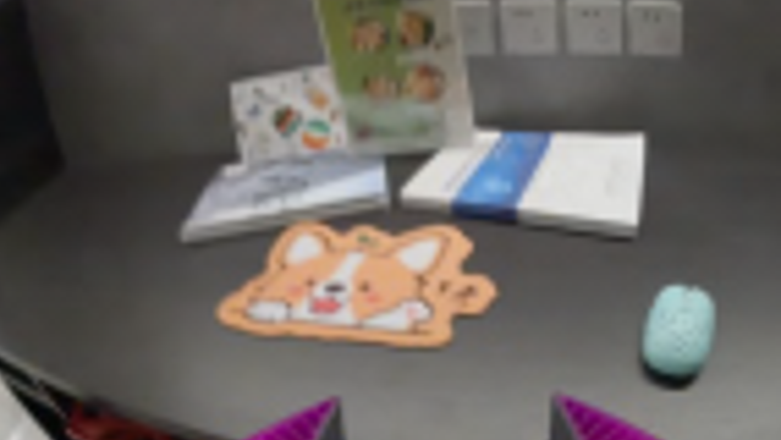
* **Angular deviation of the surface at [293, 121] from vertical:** 16°
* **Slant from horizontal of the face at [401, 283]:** 2°
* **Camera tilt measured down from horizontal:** 30°
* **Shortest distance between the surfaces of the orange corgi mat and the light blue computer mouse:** 5.9 inches
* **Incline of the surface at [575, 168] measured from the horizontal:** 2°
